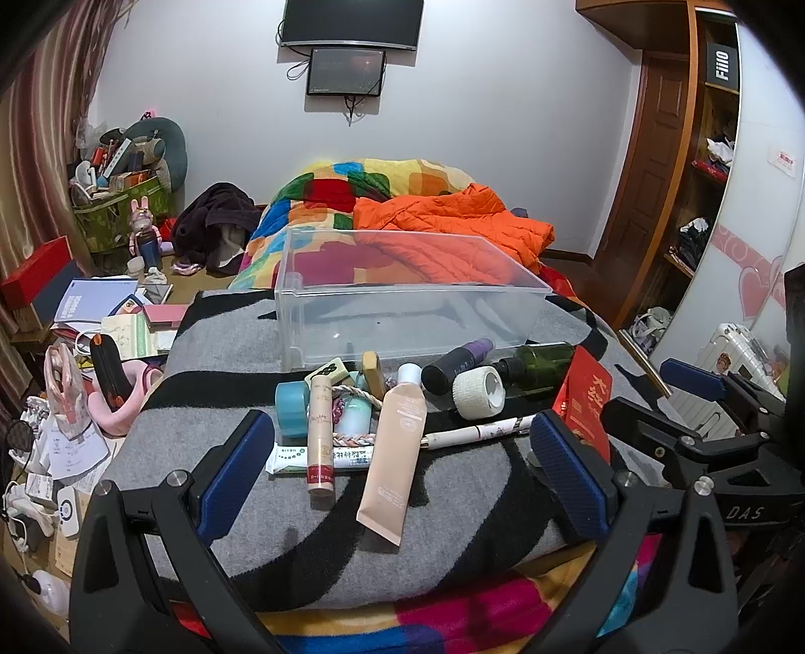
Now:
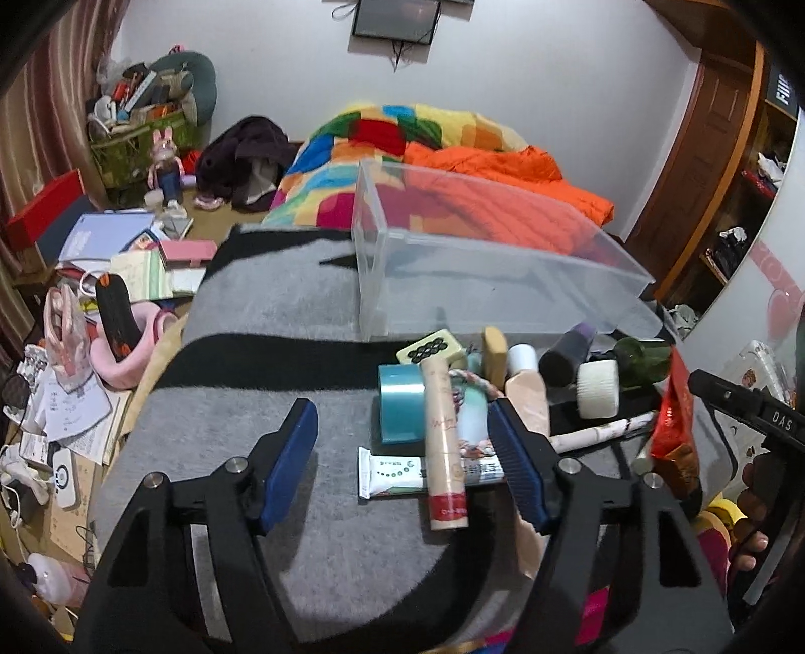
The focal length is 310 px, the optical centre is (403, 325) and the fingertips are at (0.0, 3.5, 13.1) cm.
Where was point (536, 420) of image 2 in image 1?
[408, 420]
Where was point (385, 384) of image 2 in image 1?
[280, 395]
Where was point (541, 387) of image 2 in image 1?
[419, 395]
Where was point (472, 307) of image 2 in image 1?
[381, 339]
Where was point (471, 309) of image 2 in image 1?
[379, 341]
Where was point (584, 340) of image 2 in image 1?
[471, 354]
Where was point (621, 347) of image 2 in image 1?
[516, 355]
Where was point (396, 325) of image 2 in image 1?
[311, 359]
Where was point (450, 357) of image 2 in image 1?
[336, 376]
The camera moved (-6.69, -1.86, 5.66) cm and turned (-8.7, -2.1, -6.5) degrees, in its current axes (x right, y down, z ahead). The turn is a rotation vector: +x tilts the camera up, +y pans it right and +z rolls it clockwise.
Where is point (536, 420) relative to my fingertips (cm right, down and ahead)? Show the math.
In image 1: (408, 420)
Lens distortion: too large to triangulate
Depth ≈ 15.3 cm
Right of the camera ≈ 7.3 cm
Down from the camera ≈ 5.2 cm
Offset = (right, down, depth) − fingertips = (7.3, 5.2, 15.3) − (0.0, 3.5, 13.1) = (7.3, 1.7, 2.2) cm
Between the fingers? no
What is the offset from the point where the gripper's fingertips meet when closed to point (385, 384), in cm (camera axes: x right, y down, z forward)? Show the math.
In image 1: (280, 395)
Lens distortion: too large to triangulate
Depth ≈ 13.0 cm
Right of the camera = (x − centre x) × depth ÷ focal length = (385 − 403) × 13.0 ÷ 310 = -0.8 cm
Down from the camera = (y − centre y) × depth ÷ focal length = (384 − 325) × 13.0 ÷ 310 = 2.5 cm
Offset = (right, down, depth) − fingertips = (-0.8, 2.5, 13.0) − (0.0, 3.5, 13.1) = (-0.8, -1.0, -0.1) cm
Between the fingers? yes
